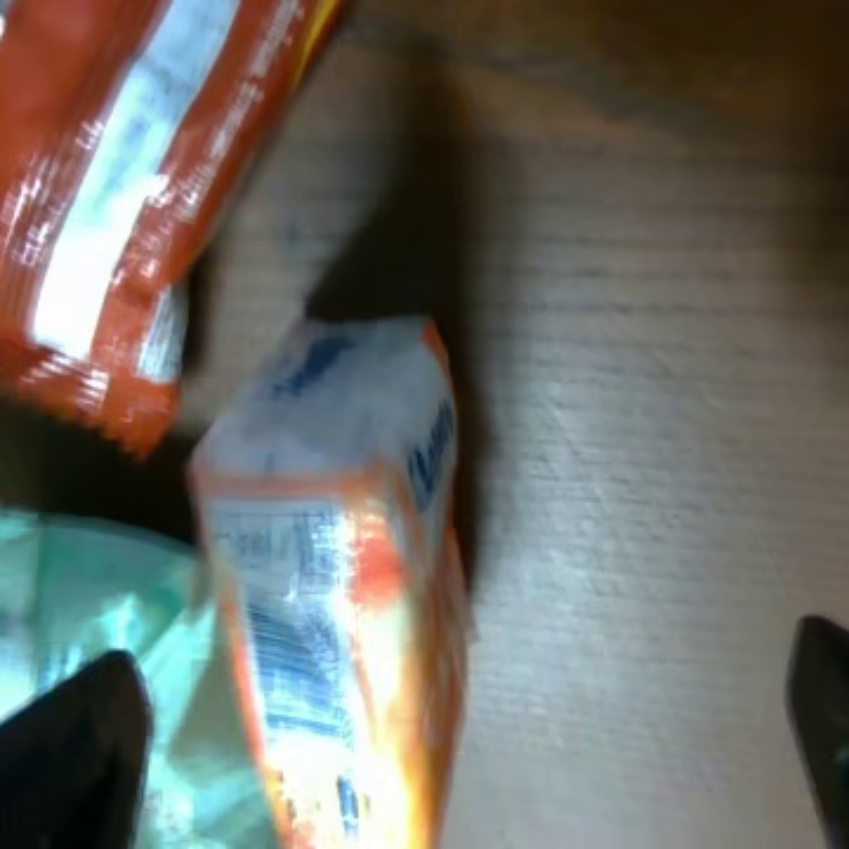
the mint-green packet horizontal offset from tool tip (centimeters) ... 7.7 left
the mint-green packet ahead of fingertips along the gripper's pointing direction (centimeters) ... 3.6
